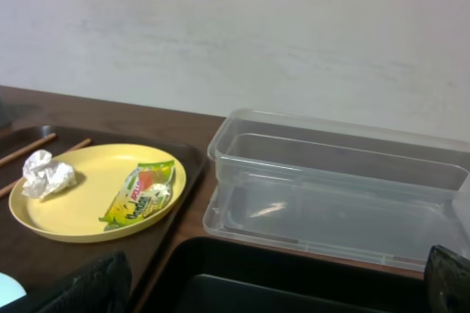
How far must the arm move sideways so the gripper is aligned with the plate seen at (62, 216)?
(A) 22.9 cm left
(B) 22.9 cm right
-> A
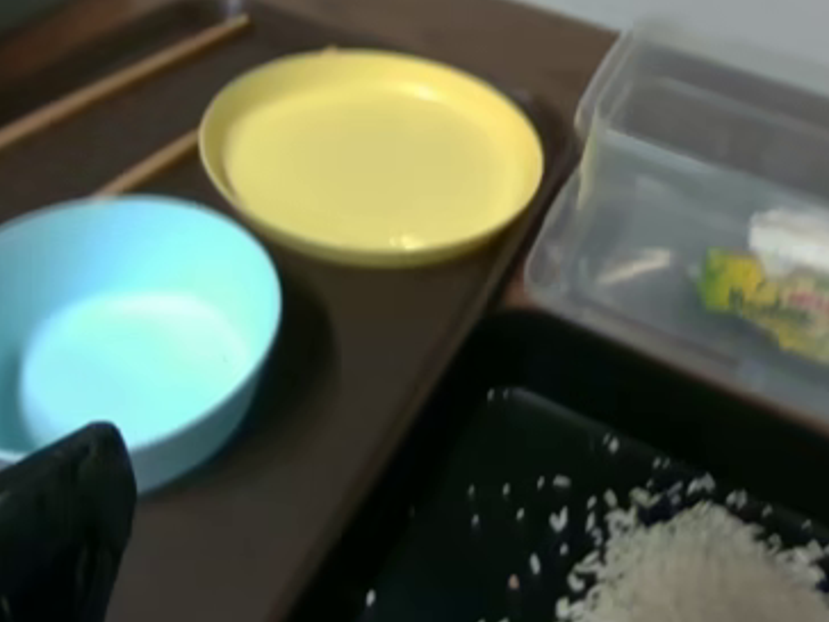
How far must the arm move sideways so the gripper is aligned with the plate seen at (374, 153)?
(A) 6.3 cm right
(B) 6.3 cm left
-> B
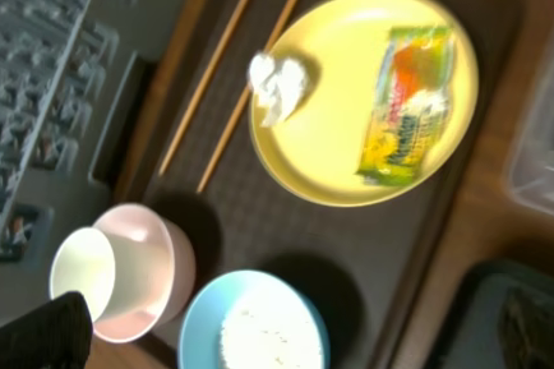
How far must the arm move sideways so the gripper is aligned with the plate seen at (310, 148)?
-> 2.0 cm right
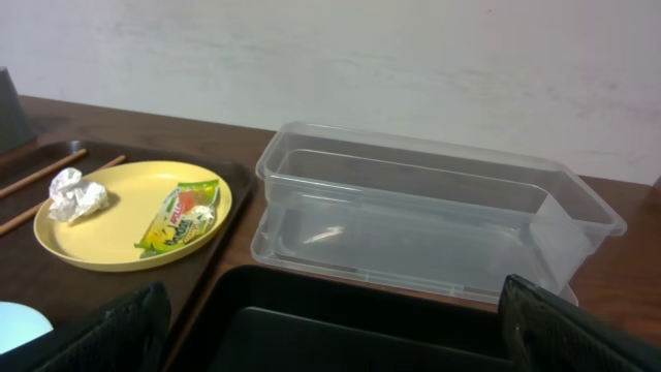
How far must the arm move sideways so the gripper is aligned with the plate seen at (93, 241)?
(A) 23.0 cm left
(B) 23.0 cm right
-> A
